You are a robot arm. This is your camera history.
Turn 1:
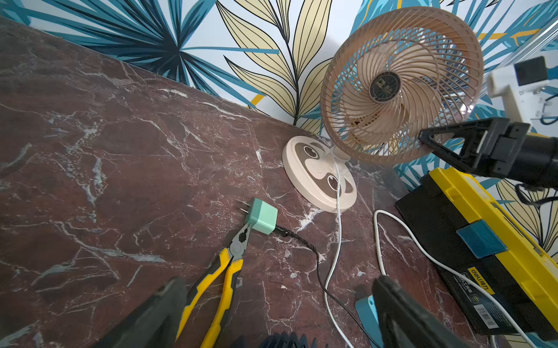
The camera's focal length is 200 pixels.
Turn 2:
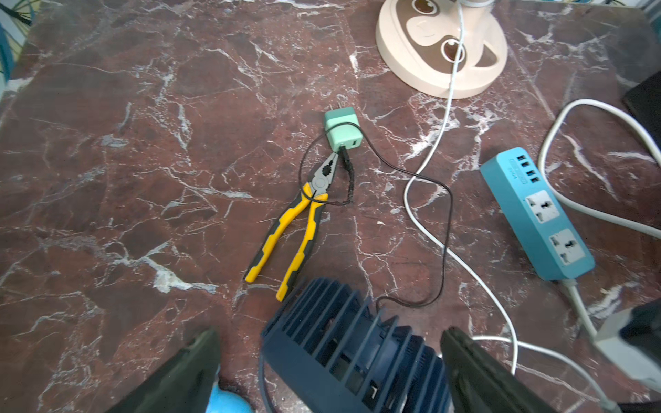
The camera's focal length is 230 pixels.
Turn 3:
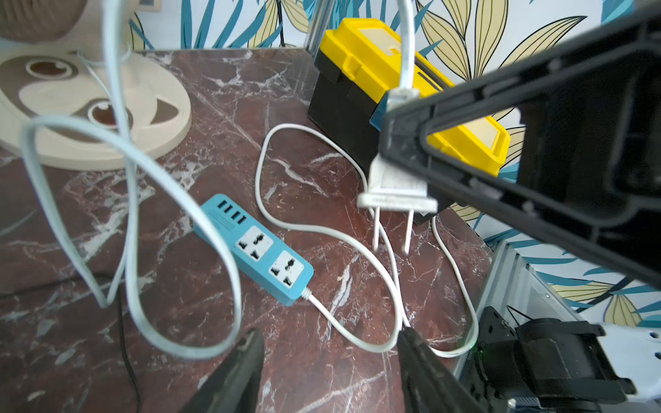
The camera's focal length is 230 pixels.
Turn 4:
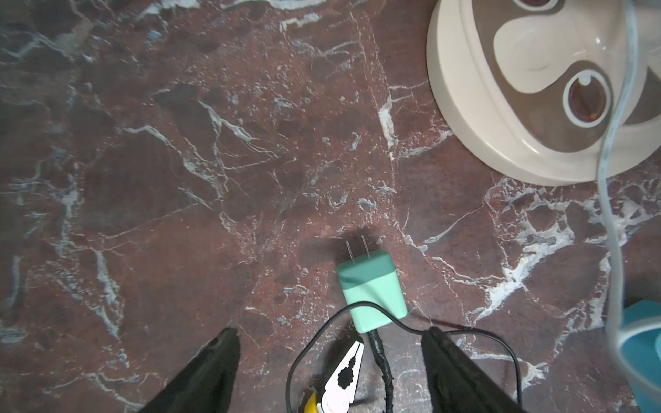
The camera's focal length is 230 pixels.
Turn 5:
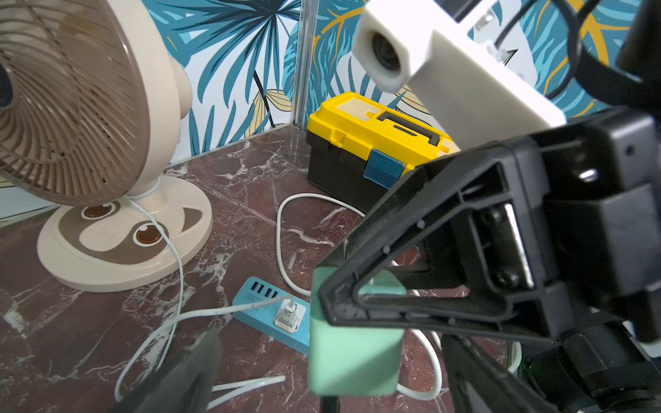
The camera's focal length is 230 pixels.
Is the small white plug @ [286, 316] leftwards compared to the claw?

Yep.

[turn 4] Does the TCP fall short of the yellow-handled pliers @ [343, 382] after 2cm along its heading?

Yep.

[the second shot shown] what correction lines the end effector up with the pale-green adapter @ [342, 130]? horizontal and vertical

Roughly 1.6cm to the right and 3.4cm up.

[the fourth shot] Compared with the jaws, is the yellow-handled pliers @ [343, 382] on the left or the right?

Right, that's it.

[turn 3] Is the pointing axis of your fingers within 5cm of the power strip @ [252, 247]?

Nope.

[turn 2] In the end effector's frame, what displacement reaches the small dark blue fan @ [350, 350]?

1.2cm to the right, 4.4cm down and 2.3cm forward from the fingertips.

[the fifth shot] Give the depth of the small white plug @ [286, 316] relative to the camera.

The camera is 31.2cm from the small white plug @ [286, 316].

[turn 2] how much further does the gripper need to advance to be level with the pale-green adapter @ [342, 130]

24.3cm in the pointing direction.

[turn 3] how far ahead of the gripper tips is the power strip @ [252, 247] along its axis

Close to 16.9cm.

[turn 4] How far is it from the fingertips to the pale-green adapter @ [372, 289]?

Something like 7.7cm.

